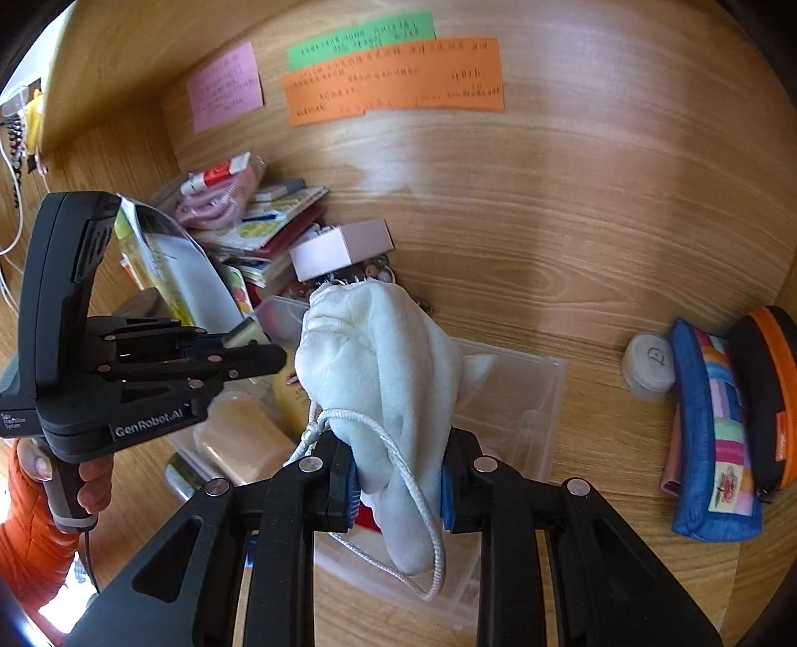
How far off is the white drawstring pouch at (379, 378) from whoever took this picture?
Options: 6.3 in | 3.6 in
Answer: 3.6 in
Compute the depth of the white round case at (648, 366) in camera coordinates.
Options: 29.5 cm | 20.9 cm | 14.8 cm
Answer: 20.9 cm
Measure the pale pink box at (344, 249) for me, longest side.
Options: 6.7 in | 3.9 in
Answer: 3.9 in
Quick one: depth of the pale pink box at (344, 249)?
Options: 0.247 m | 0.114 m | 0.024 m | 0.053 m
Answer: 0.247 m
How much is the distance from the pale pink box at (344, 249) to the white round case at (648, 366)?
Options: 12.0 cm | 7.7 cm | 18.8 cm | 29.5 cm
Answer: 29.5 cm
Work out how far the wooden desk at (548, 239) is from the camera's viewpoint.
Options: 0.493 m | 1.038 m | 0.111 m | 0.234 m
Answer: 0.234 m
